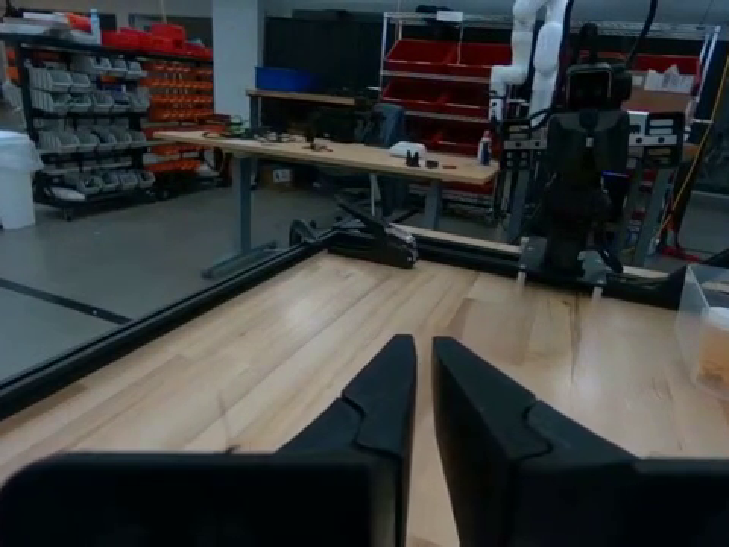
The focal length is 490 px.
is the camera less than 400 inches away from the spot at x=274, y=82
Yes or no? Yes
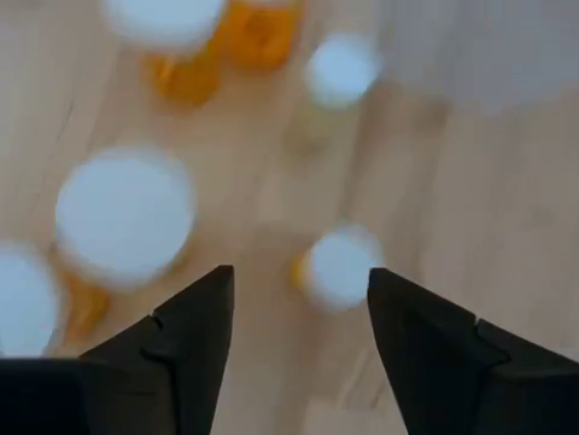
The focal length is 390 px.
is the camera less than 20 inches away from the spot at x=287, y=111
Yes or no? Yes
